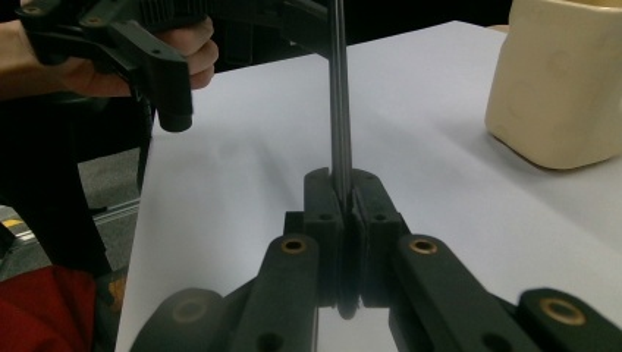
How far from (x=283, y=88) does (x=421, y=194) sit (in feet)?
0.806

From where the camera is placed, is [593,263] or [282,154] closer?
[593,263]

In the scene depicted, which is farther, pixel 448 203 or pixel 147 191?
pixel 147 191

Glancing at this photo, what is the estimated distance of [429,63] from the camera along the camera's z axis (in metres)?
0.413

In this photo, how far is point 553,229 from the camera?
0.191 metres

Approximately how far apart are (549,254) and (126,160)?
174.8cm

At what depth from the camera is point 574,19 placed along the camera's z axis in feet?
0.579

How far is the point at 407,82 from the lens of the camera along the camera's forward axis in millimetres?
377

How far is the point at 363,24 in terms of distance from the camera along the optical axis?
668 millimetres

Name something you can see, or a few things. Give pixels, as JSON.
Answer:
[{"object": "brush handle", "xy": [338, 103]}]

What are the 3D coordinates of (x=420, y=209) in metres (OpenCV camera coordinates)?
(0.075, 0.023, 0.217)

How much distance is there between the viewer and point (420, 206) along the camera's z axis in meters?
0.220

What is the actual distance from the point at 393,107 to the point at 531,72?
13.7cm

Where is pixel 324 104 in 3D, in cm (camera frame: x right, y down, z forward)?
(1.6, -7.9, 35.8)

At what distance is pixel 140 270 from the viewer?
20.6 centimetres

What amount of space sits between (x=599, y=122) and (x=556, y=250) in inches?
3.45

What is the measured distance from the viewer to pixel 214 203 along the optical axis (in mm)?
250

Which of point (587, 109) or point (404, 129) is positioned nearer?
point (587, 109)
